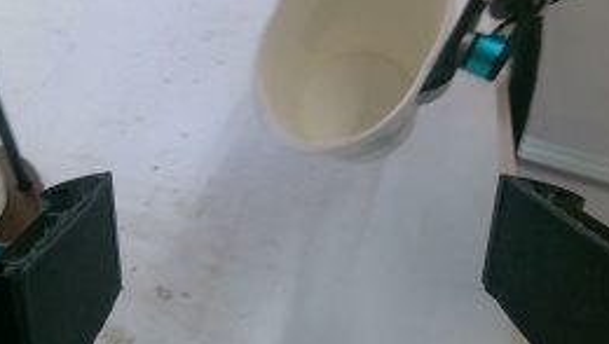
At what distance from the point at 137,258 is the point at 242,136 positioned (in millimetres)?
106

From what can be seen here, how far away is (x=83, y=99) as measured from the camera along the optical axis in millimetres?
326

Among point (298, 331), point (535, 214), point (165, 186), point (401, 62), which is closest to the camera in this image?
point (535, 214)

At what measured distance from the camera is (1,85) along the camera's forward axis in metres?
0.327

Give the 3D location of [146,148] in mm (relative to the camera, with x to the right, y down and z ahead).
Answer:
(-96, -14, 302)

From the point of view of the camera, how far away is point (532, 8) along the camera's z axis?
0.203 meters

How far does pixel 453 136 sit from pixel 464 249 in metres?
0.092

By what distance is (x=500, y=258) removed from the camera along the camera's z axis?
0.341 feet

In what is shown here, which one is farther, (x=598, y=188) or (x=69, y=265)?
(x=598, y=188)

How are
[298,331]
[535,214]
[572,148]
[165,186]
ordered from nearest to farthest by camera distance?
1. [535,214]
2. [298,331]
3. [165,186]
4. [572,148]

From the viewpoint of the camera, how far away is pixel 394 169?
12.39 inches

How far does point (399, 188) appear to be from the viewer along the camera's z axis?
0.996ft

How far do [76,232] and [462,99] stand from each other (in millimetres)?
335

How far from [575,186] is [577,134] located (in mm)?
172

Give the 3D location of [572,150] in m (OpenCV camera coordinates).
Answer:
(0.565, -0.043, 1.133)

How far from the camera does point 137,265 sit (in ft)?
0.803

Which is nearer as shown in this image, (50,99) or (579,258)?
(579,258)

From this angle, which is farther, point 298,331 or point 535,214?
point 298,331

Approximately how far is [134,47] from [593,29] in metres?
1.529

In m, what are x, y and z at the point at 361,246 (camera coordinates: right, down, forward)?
(0.030, 0.040, 0.271)

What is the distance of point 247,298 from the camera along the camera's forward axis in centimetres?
24.1

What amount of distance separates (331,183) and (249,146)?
2.21 inches

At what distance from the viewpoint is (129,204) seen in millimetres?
270
